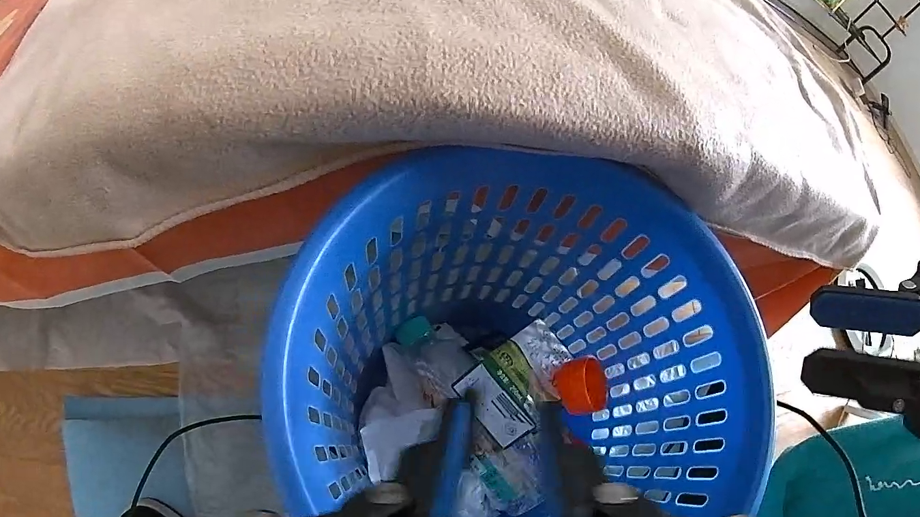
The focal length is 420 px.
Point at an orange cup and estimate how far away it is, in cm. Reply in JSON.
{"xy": [582, 385], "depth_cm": 31.3}
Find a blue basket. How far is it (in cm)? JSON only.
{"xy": [736, 354], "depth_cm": 21.9}
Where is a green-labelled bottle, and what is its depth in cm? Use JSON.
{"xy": [504, 395], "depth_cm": 29.0}
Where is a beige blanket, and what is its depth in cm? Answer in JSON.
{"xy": [395, 48], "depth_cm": 12.3}
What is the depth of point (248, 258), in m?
0.25
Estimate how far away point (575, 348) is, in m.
0.37
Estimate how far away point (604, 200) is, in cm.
23.1
